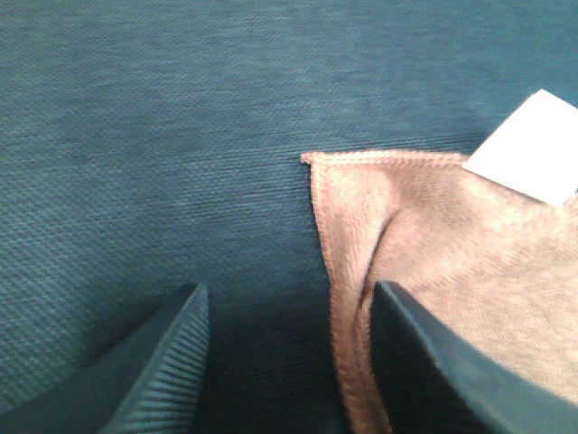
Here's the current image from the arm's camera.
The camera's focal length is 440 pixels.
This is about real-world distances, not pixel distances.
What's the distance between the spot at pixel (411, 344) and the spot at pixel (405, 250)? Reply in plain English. The Euclidean distance from the spot at pixel (411, 344) to the spot at pixel (405, 250) measures 5.7cm.
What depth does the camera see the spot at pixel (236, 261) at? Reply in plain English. The spot at pixel (236, 261) lies at roughly 13.6cm from the camera.
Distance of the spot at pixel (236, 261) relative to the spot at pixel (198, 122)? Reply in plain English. The Euclidean distance from the spot at pixel (198, 122) to the spot at pixel (236, 261) measures 5.5cm.
